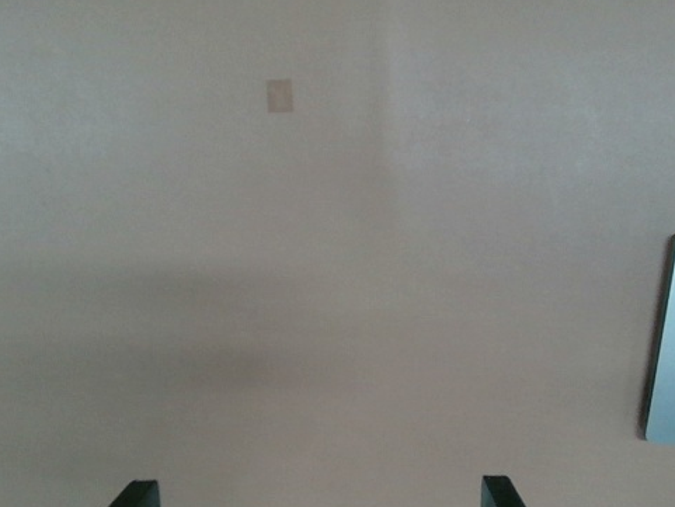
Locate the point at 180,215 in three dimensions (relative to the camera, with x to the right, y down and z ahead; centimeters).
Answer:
(-15.1, -3.6, 53.3)

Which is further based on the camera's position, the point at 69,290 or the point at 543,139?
the point at 69,290

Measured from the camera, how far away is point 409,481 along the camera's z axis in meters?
0.548

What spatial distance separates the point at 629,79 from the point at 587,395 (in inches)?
11.90

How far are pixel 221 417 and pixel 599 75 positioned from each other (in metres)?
0.491

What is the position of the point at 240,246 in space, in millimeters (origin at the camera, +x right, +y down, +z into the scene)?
(-93, -6, 532)

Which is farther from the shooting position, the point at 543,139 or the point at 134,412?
the point at 134,412

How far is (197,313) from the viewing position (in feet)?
1.781

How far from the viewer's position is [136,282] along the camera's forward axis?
0.544 metres

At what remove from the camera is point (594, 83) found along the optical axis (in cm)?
49.3

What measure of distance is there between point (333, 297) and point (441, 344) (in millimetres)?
116

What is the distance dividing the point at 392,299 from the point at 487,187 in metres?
0.140

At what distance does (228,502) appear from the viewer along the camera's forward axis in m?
0.564

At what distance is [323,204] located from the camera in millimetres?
522

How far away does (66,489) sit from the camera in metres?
0.575

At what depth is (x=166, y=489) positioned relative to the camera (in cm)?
56.7

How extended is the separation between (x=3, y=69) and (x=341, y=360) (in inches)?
16.64

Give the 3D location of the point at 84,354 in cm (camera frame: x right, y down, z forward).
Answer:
(-25.7, 10.3, 55.6)

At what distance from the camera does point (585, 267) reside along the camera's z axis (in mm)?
512

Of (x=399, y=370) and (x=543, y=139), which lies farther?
(x=399, y=370)

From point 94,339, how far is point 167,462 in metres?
0.149
